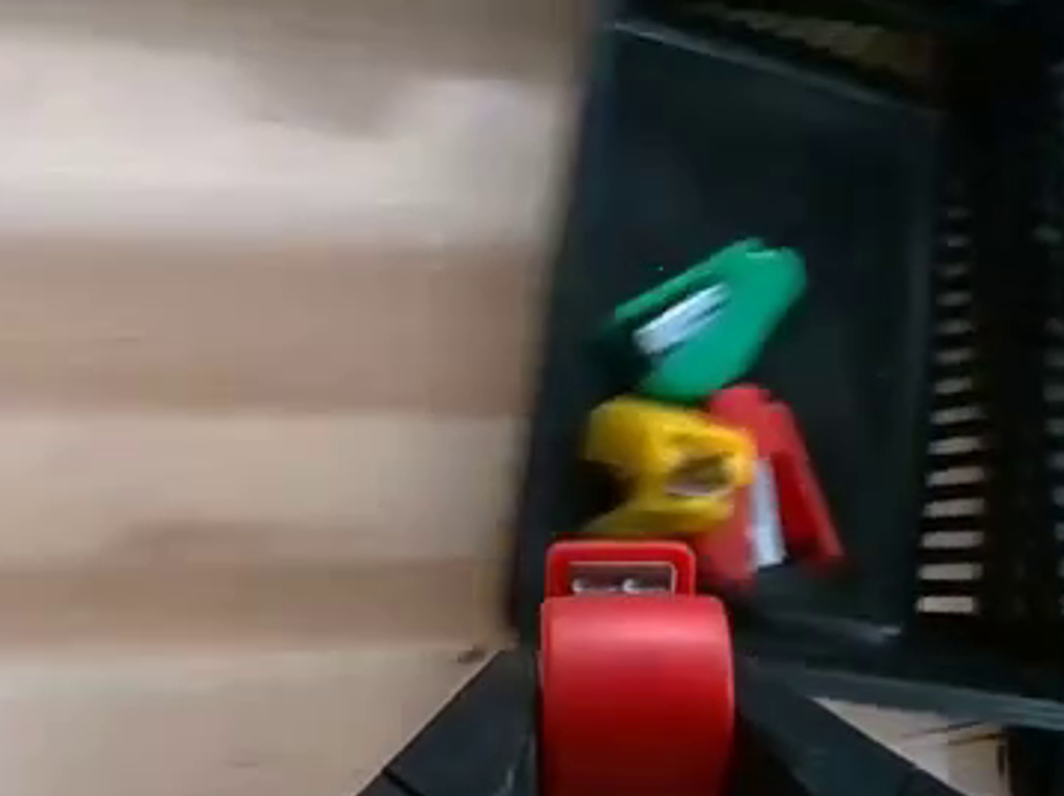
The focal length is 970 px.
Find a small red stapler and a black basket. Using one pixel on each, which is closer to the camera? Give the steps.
Small red stapler: at (631, 764), depth ≈ 8.6 cm
Black basket: at (875, 372), depth ≈ 21.6 cm
Comparison: 8.6 < 21.6
Answer: small red stapler
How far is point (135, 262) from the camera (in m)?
0.170
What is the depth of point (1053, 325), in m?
0.192
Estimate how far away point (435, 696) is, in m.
0.175
